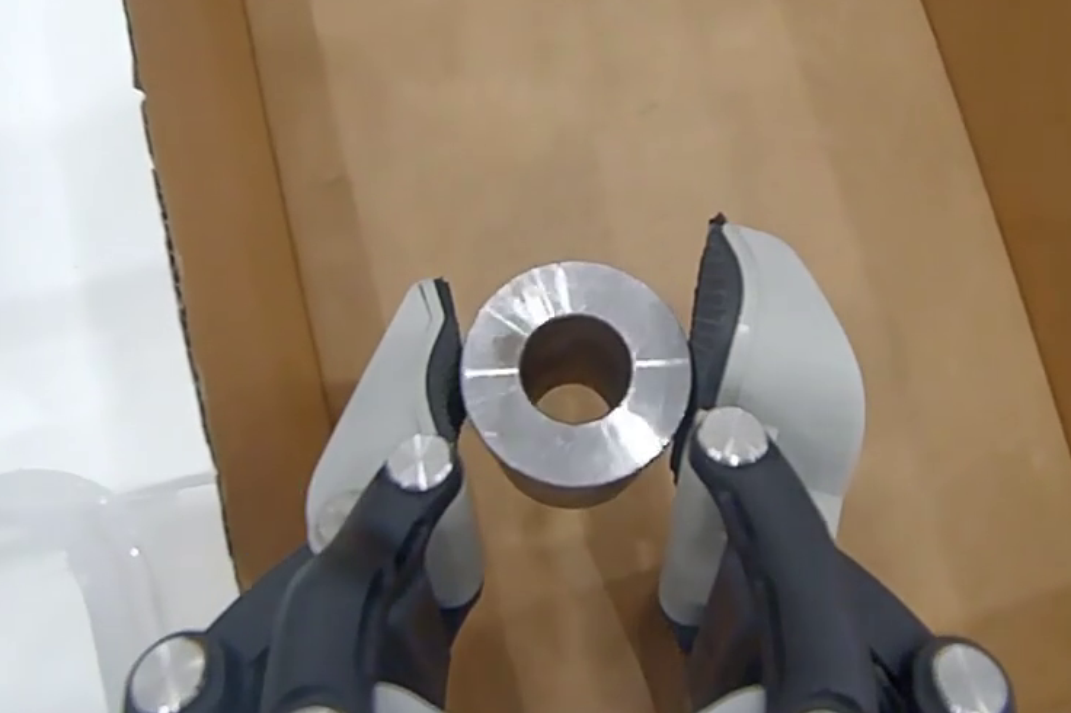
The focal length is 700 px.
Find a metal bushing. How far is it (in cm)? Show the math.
Location: (499, 381)
Opposite edges: (502, 287), (650, 464)
Size in pixels = sqrt((650 - 502)^2 + (464 - 287)^2) = 231 px
True size ≈ 3.7 cm
Distance = focal length * true size / size in pixels = 700 * 3.7 / 231 = 11.2 cm
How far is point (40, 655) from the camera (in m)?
0.179
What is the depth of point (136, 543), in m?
0.184
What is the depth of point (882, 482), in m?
0.193
